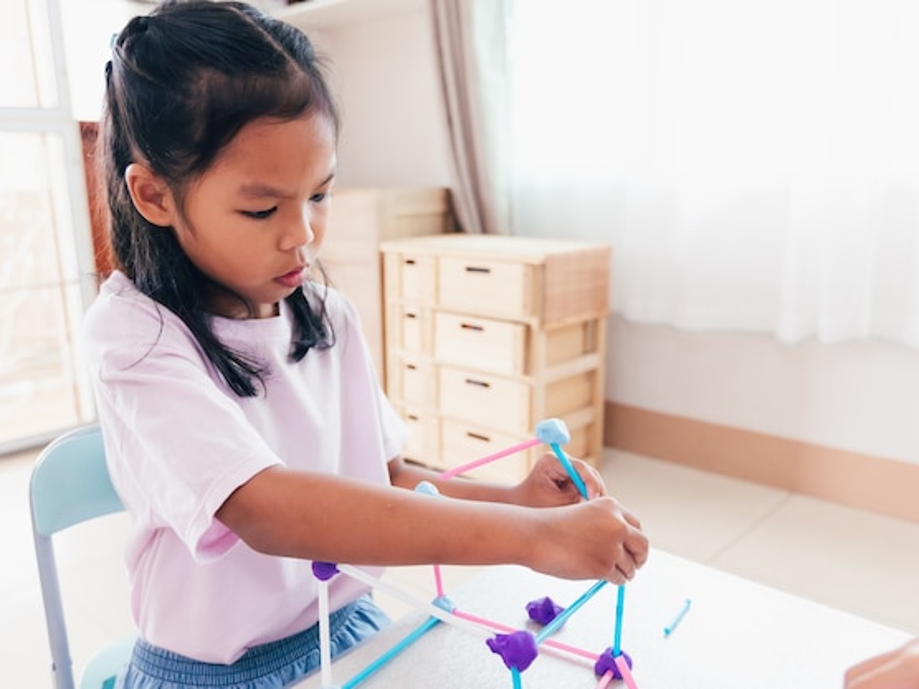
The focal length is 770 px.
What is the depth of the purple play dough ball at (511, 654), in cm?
41.4
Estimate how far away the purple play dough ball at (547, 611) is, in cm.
60.1
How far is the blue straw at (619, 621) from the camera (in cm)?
51.6
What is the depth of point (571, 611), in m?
0.475
